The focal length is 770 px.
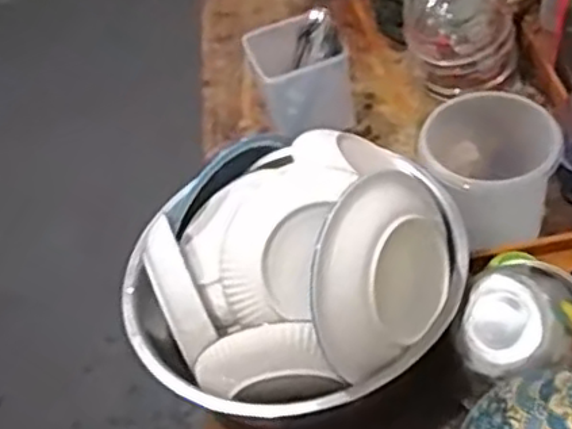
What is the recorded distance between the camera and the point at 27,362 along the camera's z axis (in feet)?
6.406

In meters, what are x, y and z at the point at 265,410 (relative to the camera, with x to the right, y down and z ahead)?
(-0.014, 0.197, 0.803)

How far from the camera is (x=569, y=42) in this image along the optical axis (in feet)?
3.646

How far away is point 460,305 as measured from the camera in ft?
2.713

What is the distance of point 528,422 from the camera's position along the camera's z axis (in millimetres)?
716

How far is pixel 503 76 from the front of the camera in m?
1.203

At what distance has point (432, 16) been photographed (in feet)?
3.931

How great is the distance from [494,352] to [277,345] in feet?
0.726

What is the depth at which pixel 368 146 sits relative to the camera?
900mm

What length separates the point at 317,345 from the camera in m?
0.766

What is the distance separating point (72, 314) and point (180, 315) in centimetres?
130.0

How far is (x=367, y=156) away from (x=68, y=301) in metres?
1.389

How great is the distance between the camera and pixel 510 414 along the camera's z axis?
72.0 cm

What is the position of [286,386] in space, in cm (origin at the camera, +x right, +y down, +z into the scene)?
(0.6, 17.0, 78.8)

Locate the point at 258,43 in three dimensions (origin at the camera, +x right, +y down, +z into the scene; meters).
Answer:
(-0.034, -0.268, 1.219)
